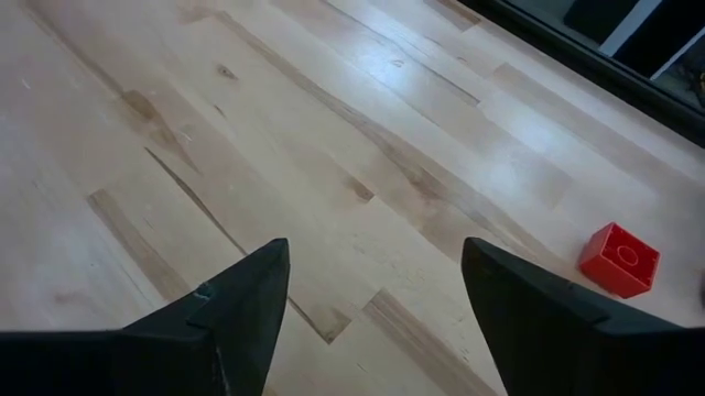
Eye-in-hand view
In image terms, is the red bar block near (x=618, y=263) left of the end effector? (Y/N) N
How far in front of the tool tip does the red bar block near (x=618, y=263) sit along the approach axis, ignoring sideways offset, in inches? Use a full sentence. Along the tool axis, the red bar block near (x=618, y=263) sits beyond the tool tip by 3.5 inches.
